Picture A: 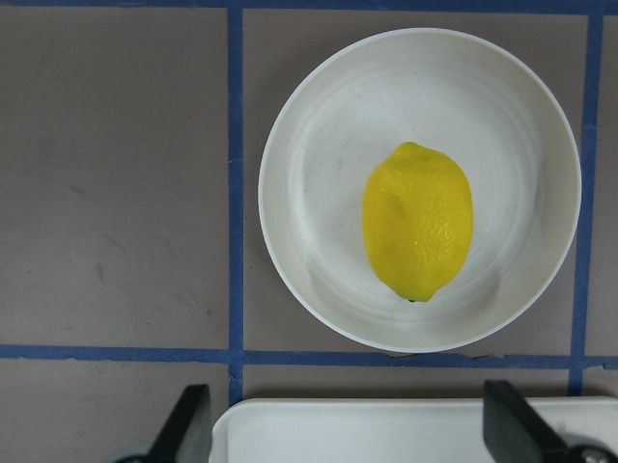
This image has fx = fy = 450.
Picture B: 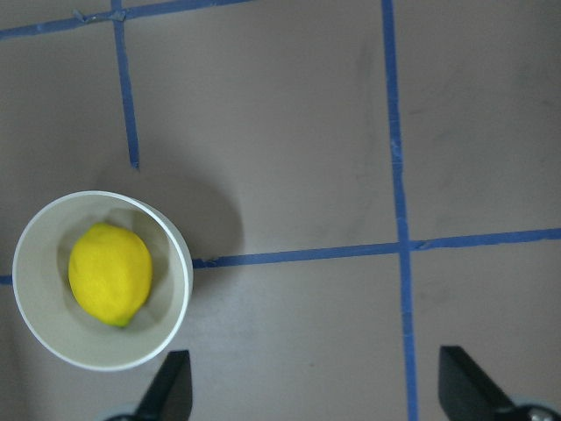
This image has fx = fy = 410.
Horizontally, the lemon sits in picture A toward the right.
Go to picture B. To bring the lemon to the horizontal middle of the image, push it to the right.
